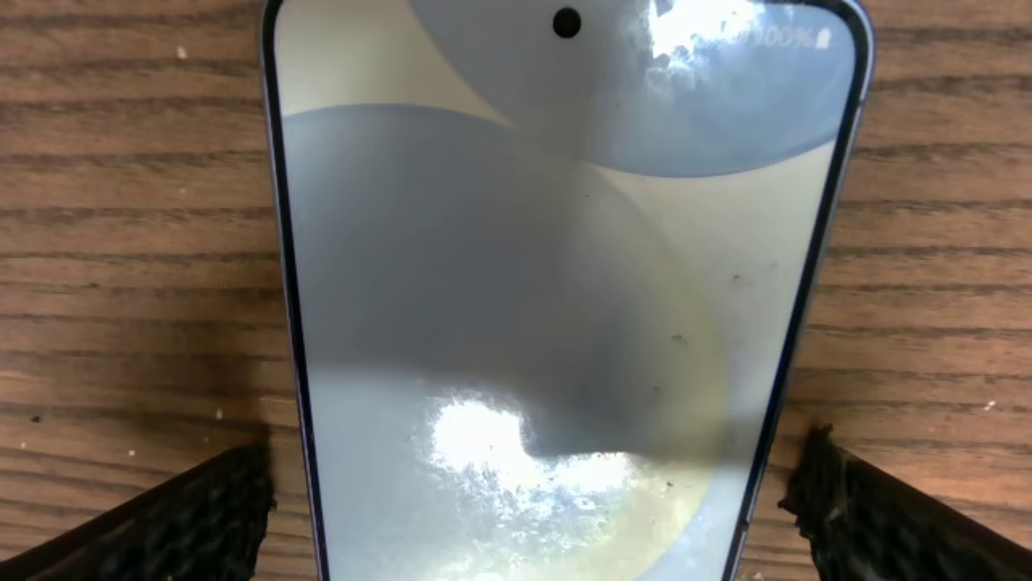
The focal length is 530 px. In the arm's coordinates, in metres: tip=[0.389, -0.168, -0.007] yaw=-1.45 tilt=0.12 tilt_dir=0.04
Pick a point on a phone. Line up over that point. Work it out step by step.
Phone: pixel (549, 323)
Spot straight below the gripper: (512, 477)
Error right in the image ≈ 0.005 m
Error up in the image ≈ 0.032 m
Image right, in the arm's axes = (cos(yaw), sin(yaw)) = (cos(-1.45), sin(-1.45)) = (0.121, -0.993)
Image up, in the arm's axes = (-sin(yaw), cos(yaw)) = (0.993, 0.121)
Move = error right × image right + error up × image up = 0.005 × (0.121, -0.993) + 0.032 × (0.993, 0.121) = (0.032, -0.001) m
New position = tip + move = (0.389, -0.168) + (0.032, -0.001) = (0.421, -0.169) m
Length of the move = √(0.032² + (-0.001)²) = 0.032 m
Lined up before moving (within 0.02 m)? 0.032 ≥ 0.02, so no
